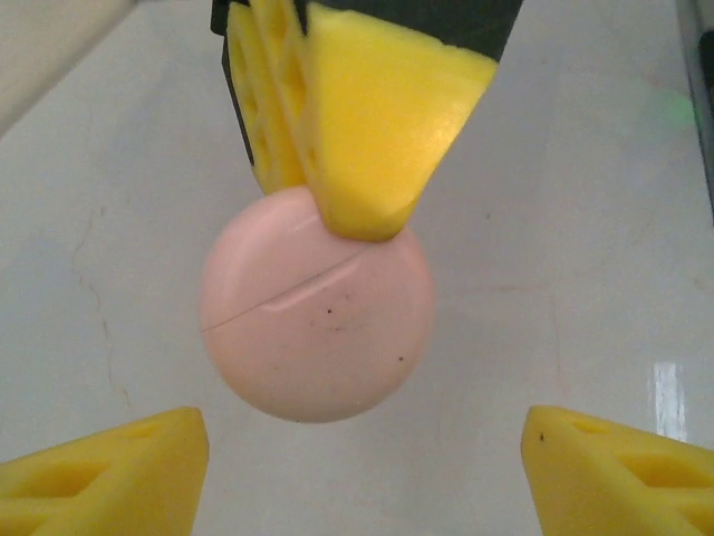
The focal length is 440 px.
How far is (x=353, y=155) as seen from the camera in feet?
0.25

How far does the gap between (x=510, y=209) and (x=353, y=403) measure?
0.853 feet

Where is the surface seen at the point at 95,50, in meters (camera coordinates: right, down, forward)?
(-0.363, -0.299, 0.601)

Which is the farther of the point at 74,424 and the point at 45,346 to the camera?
the point at 45,346

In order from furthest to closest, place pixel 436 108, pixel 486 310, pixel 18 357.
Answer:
pixel 18 357 → pixel 486 310 → pixel 436 108

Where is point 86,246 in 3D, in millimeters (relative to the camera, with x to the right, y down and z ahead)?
(-235, -18, 376)

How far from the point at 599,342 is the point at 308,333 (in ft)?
0.73

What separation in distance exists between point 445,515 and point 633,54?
1.340ft

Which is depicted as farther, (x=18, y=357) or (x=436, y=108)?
(x=18, y=357)

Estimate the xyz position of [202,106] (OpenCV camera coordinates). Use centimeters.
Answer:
(-16.7, -17.3, 47.0)

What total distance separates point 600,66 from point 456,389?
0.32 metres

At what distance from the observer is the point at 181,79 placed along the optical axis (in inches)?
20.12

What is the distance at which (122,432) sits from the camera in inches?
3.11

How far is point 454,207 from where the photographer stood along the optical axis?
1.066 feet

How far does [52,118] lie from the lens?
51.5 cm

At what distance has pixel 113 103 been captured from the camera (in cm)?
51.0

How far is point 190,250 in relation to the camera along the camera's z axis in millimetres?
350

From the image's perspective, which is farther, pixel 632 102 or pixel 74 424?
pixel 632 102

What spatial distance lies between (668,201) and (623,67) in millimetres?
157

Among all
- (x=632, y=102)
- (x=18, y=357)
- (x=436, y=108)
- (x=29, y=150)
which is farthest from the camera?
(x=29, y=150)

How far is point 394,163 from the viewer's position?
0.261ft

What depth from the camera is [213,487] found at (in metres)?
0.24
